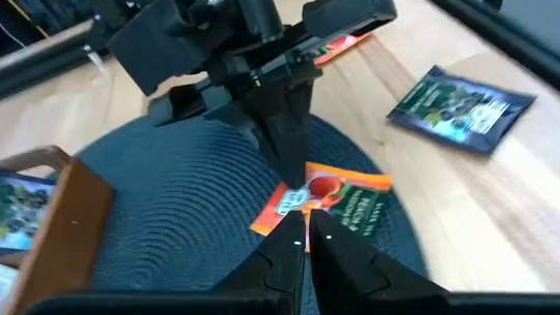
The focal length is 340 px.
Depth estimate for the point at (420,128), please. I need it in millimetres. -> 242
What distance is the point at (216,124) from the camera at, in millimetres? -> 315
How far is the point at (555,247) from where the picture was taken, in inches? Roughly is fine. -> 7
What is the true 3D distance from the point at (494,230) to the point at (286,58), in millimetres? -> 153
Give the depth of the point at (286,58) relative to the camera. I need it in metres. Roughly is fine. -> 0.19
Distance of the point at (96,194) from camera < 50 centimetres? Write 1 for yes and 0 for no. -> 1
